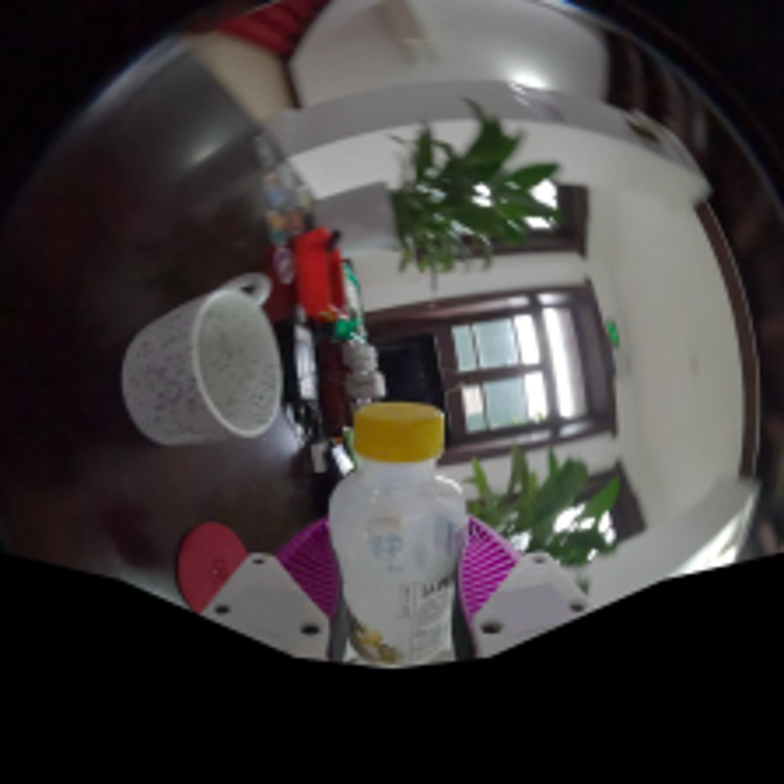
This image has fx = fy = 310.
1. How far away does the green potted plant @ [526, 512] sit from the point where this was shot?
535 millimeters
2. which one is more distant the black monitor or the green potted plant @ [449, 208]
the black monitor
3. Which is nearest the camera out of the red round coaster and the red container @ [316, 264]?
the red round coaster
